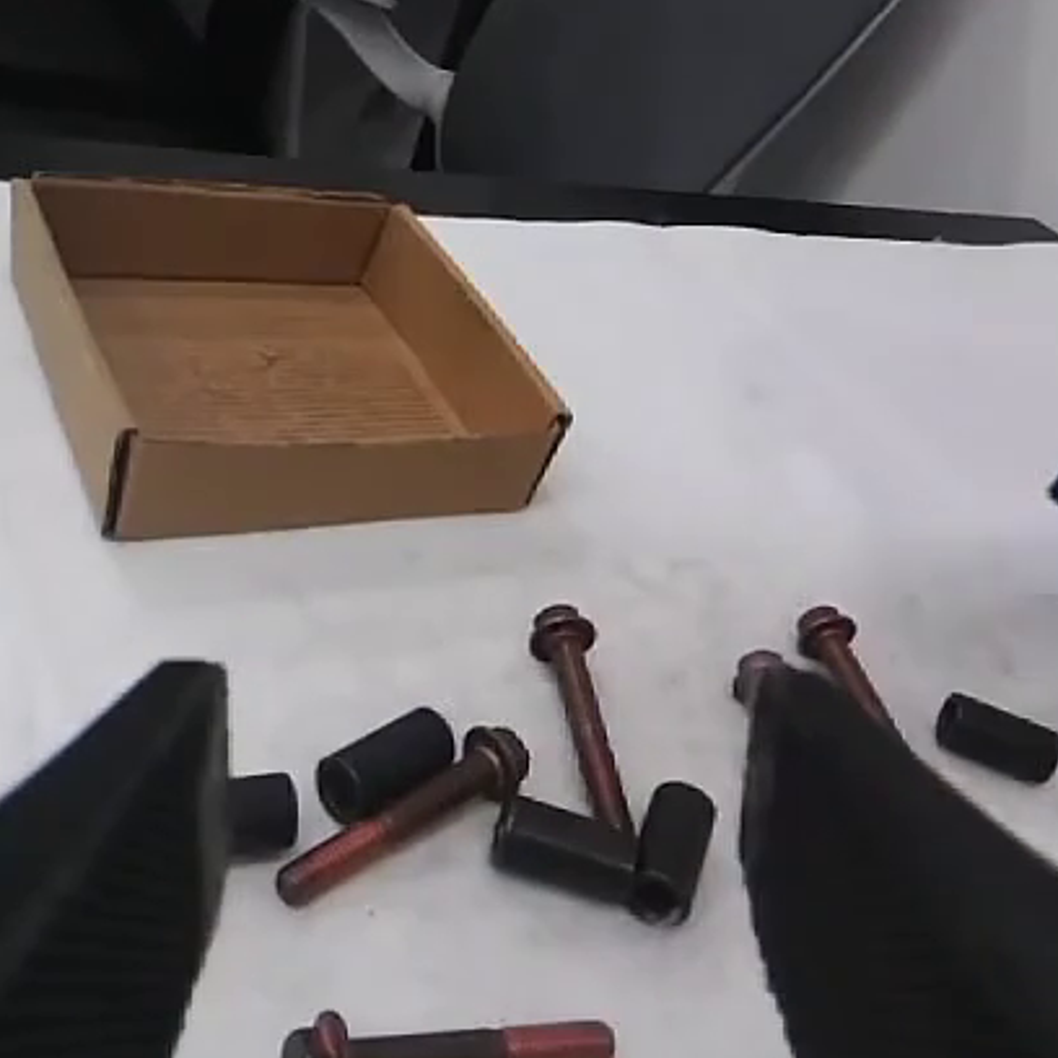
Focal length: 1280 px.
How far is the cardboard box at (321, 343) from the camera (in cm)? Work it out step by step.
Real span ≈ 16.1 cm
Opposite edges: (43, 362), (506, 332)
Span in the image = √((506 − 43)² + (362 − 332)²) = 464 px
Distance from the camera = focal length × real span / span in the image = 1280 × 16.1 / 464 = 44.4 cm
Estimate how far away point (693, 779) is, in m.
0.366
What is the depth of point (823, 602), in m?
0.458
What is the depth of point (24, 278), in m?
0.444
